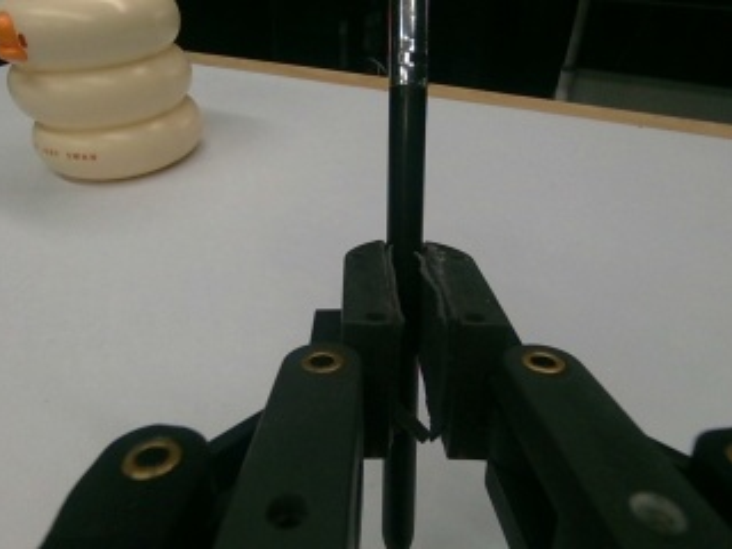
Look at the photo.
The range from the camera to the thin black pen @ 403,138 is 8.7 cm.
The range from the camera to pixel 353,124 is 36.4 cm.
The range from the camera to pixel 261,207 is 27.3 cm.
